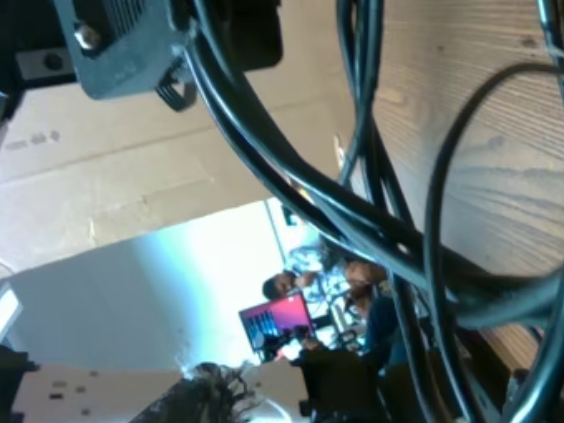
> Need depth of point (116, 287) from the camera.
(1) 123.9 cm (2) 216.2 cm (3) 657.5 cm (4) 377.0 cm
(4) 377.0 cm
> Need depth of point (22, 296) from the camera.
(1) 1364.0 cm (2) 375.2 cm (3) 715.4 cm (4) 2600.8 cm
(2) 375.2 cm
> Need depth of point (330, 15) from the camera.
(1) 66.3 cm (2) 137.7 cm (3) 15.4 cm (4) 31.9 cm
(1) 66.3 cm
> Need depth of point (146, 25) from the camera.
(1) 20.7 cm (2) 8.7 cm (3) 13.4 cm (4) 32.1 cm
(3) 13.4 cm
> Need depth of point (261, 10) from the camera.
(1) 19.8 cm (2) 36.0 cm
(1) 19.8 cm
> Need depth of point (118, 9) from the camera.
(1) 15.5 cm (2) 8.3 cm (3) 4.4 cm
(1) 15.5 cm
